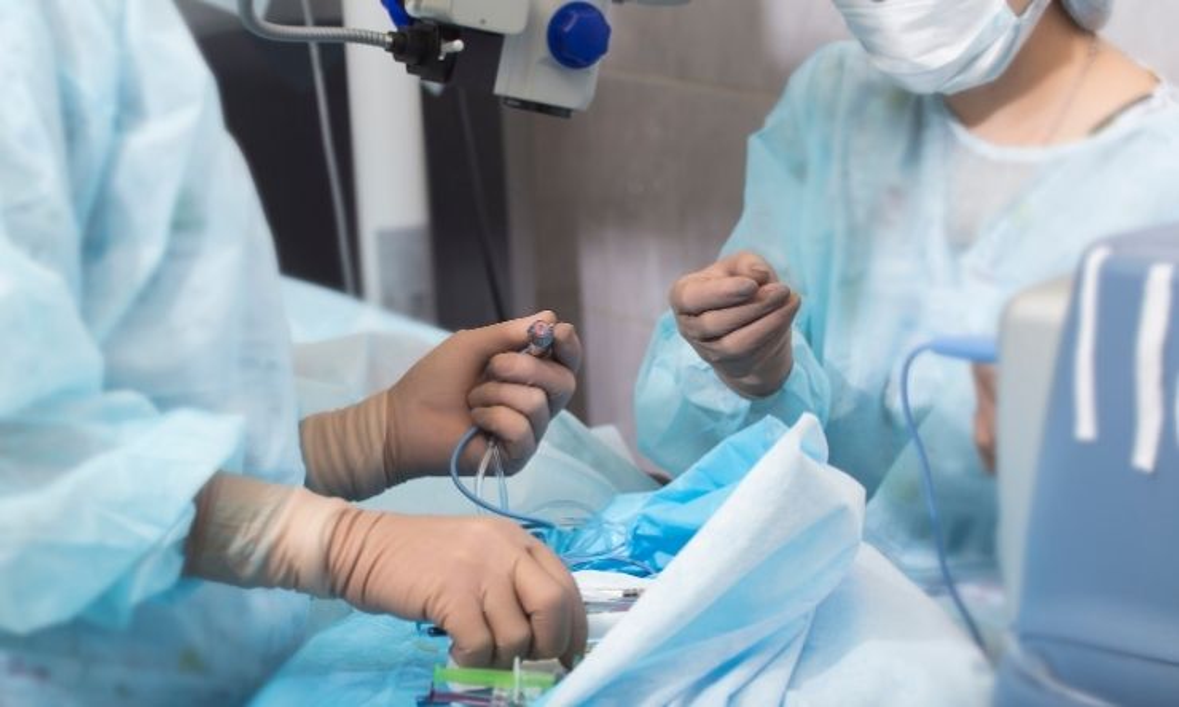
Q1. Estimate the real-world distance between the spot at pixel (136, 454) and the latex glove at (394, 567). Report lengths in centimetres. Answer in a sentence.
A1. A straight line from the spot at pixel (136, 454) to the latex glove at (394, 567) would be 18.0 centimetres long.

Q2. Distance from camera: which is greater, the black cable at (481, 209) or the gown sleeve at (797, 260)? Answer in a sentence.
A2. Of the black cable at (481, 209) and the gown sleeve at (797, 260), the more remote from the camera is the black cable.

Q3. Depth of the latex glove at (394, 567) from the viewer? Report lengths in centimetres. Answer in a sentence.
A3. The z-distance from the camera to the latex glove at (394, 567) is 128.5 centimetres.

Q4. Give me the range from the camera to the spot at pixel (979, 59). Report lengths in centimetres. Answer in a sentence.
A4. The distance from the camera to the spot at pixel (979, 59) is 145.7 centimetres.

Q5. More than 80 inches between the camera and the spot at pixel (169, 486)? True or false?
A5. false

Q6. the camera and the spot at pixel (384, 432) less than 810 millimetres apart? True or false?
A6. false

